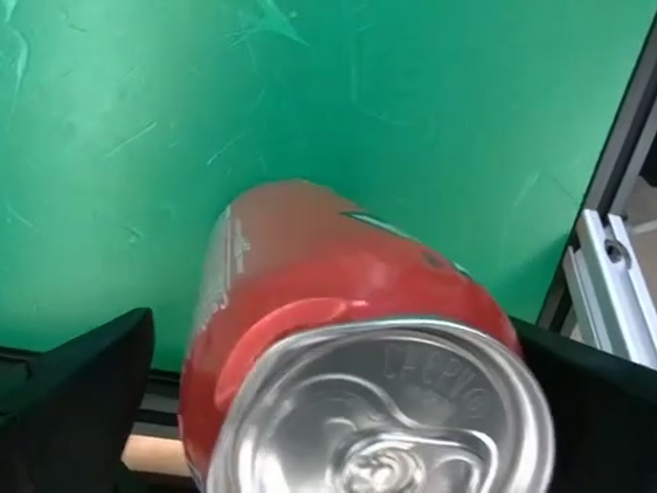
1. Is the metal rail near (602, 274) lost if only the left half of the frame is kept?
Yes.
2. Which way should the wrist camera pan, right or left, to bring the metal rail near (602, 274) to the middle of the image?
Right.
